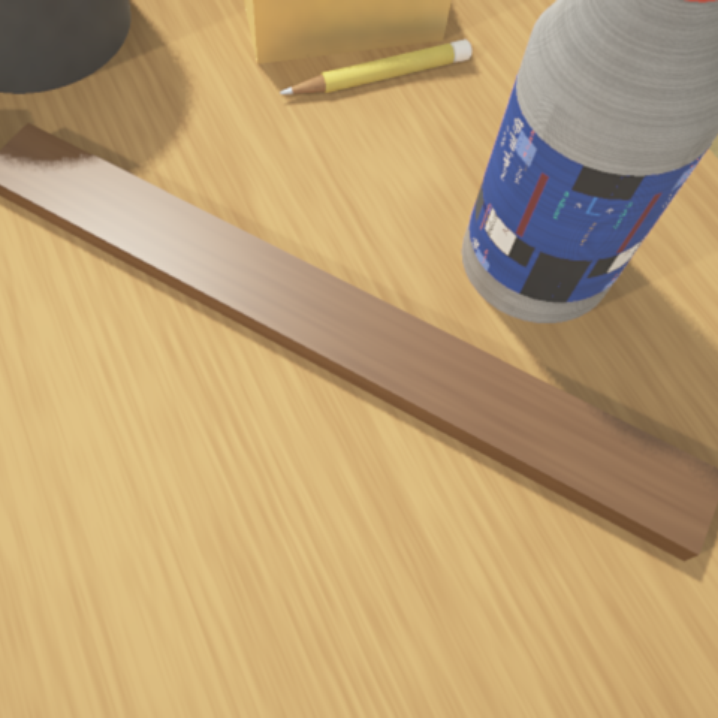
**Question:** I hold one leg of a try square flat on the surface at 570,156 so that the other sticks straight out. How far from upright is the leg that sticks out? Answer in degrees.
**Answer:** 89°

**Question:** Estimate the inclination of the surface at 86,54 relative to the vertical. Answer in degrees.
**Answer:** 4°

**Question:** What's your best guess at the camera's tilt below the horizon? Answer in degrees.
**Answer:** 63°

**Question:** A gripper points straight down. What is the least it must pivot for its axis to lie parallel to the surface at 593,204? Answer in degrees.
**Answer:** 0°

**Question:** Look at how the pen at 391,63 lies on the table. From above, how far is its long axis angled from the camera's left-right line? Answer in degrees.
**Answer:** 20°

